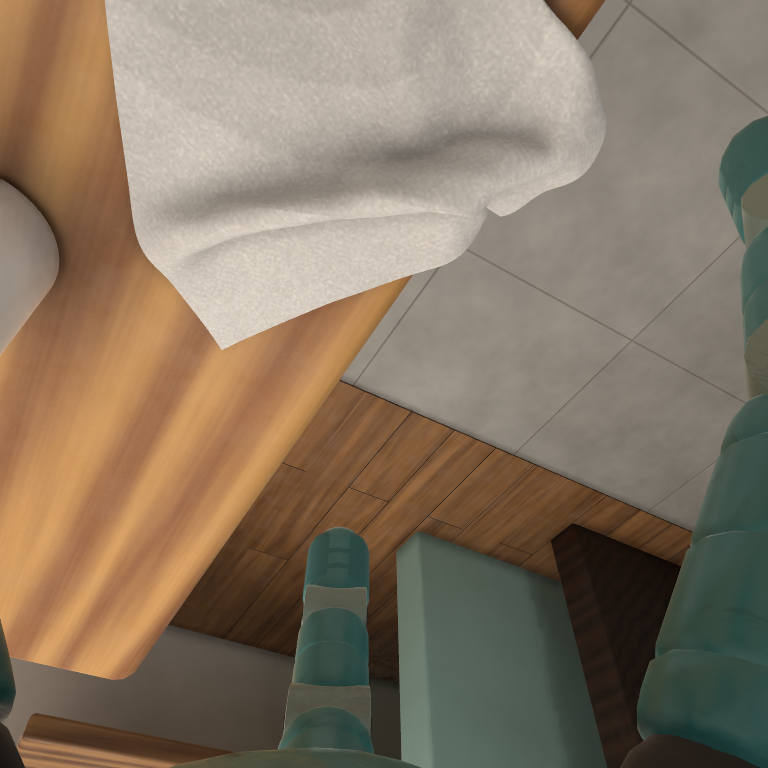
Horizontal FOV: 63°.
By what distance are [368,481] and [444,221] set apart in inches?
52.63

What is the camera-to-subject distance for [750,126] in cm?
10.7

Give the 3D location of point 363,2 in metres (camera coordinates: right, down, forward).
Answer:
(-0.008, -0.141, 0.232)

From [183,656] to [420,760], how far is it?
3.256 feet

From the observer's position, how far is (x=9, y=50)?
9.95 inches

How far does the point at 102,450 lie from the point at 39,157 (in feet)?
0.627

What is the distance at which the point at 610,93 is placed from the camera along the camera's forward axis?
100.1 cm

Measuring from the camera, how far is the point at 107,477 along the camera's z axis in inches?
16.54

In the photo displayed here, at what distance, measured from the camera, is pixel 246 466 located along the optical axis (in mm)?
414

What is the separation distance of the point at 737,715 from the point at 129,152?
298mm

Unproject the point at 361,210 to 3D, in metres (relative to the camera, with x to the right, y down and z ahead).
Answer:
(-0.009, -0.071, 0.258)

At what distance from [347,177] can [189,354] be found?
0.145 m

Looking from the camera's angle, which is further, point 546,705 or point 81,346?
point 546,705

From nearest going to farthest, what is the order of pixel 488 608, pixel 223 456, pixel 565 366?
pixel 223 456
pixel 565 366
pixel 488 608

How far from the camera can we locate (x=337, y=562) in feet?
0.567

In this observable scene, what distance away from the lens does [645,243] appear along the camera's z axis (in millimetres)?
1173

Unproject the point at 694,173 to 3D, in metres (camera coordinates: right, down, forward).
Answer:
(0.538, -0.365, 1.087)

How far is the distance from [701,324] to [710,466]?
1.526 feet

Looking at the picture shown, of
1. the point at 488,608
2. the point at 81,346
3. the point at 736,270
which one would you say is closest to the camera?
the point at 81,346

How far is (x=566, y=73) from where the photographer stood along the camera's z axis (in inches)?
9.83

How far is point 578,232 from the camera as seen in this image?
115.8 cm

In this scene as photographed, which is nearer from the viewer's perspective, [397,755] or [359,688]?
[359,688]
